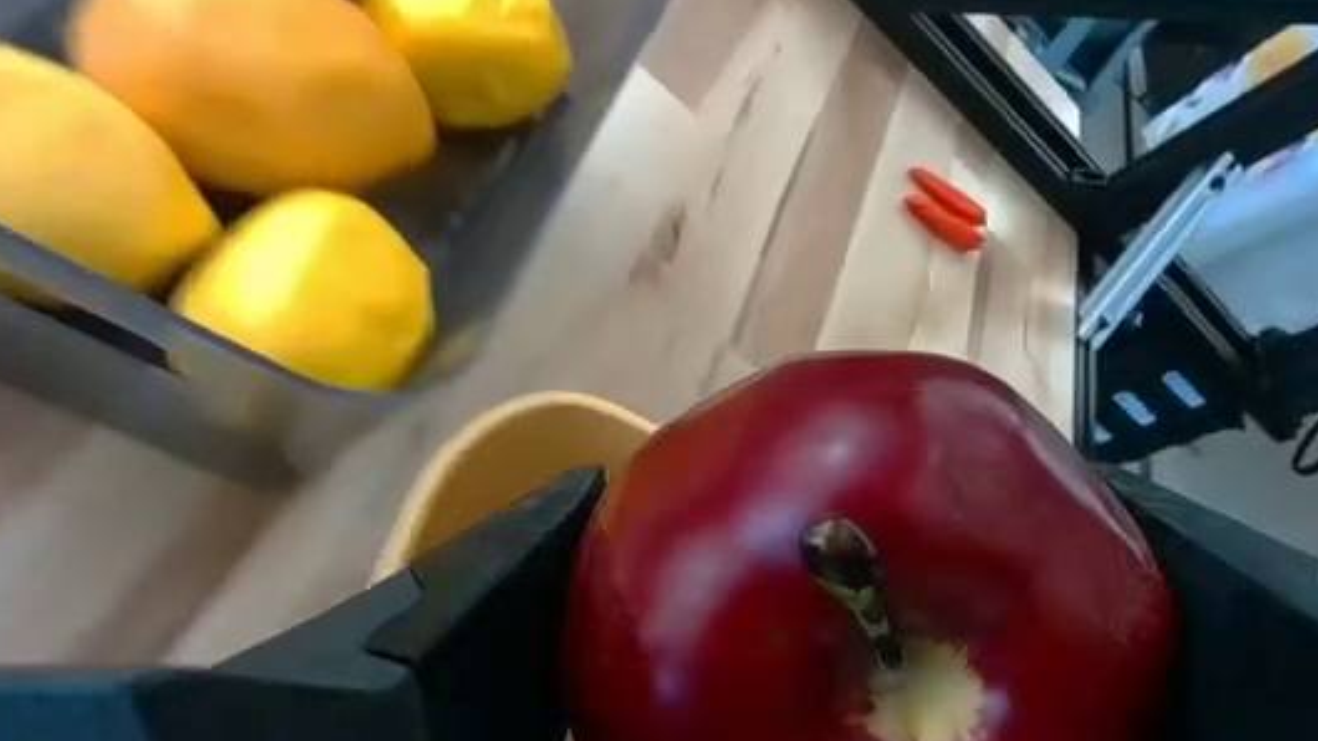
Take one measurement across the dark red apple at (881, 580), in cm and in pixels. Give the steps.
Real size ~ 5.9 cm
Edges: (575, 580), (1162, 580)
Size in the image = 1162 - 575 = 587 px
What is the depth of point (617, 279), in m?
0.30
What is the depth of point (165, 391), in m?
0.18
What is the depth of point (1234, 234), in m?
2.95
